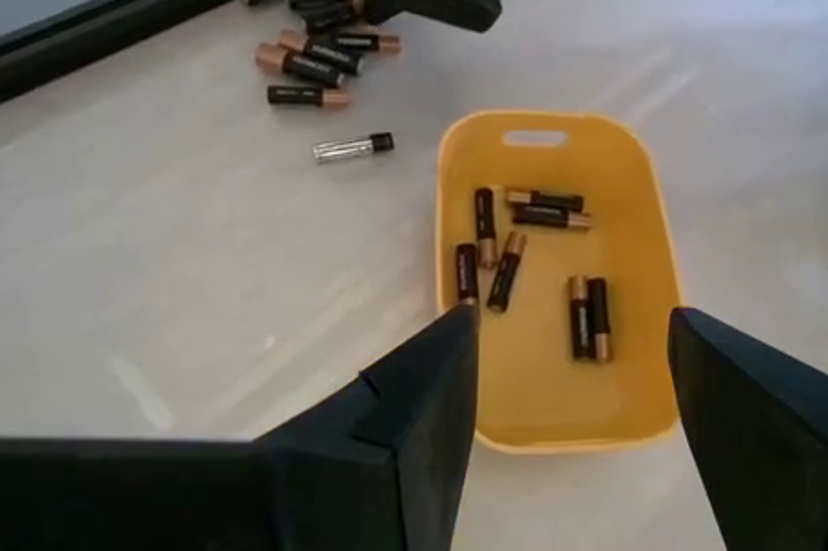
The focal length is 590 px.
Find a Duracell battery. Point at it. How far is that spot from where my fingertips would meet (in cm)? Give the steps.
Where the fingertips would meet: at (557, 334), depth ~ 11.0 cm
Duracell battery: at (278, 60), depth ~ 33.2 cm
Forward = object depth - fingertip depth = 33.2 - 11.0 = 22.2 cm
Right of the fingertips ~ -13.8 cm
Down from the fingertips ~ -11.6 cm
Total distance = sqrt(forward**2 + right**2 + down**2) = sqrt(22.2**2 + (-13.8)**2 + (-11.6)**2) = 28.6 cm
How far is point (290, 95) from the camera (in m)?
0.32
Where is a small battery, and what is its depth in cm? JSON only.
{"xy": [468, 251], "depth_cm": 30.1}
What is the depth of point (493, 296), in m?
0.30
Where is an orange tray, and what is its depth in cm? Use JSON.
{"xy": [560, 405], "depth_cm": 28.3}
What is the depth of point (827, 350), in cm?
32.5
